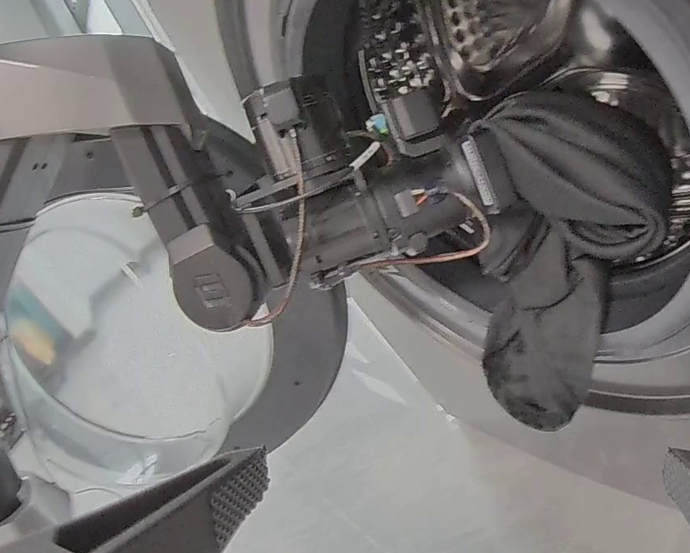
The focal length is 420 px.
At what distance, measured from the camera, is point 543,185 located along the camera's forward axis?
22.1 cm

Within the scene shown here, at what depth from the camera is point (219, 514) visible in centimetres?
8.5

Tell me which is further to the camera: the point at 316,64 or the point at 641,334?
the point at 316,64

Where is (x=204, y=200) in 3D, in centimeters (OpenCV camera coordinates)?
(-8.1, -4.2, 24.3)

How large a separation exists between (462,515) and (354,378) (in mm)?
409

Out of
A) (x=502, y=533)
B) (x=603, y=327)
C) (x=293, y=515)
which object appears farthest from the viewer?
(x=293, y=515)

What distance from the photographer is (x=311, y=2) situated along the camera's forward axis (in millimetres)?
220

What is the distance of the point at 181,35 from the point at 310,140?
245 millimetres

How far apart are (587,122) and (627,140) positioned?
0.084 feet

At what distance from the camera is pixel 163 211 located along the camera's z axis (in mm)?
240

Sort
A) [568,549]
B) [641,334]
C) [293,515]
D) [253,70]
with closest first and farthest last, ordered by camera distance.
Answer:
[641,334] < [253,70] < [568,549] < [293,515]

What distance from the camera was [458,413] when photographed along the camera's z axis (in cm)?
63.7

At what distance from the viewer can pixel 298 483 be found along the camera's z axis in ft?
2.589

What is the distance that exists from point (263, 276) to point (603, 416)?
0.993 ft

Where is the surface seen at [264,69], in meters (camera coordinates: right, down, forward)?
(-0.070, -0.164, 0.323)

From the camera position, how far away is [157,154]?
9.11 inches

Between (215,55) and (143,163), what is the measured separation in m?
0.175

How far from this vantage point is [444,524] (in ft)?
1.829

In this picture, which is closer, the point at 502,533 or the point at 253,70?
the point at 253,70

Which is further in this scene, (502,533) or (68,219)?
(502,533)

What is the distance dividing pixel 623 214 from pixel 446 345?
0.877 feet

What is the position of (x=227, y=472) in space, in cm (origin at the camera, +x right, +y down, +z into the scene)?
(-2.7, 4.2, 9.0)

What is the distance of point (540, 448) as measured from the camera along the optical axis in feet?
1.632
